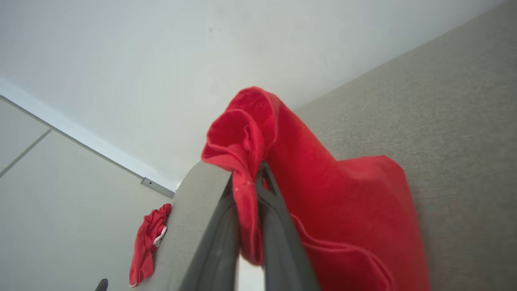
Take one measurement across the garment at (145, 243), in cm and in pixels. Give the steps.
Actual size ~ 5.5 cm
Endpoints: (135, 240), (157, 247)
Apparent size = sqrt((157 - 135)**2 + (247 - 240)**2) = 23 px
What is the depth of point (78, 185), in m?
0.973
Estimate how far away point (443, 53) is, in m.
0.241
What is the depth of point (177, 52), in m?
0.552
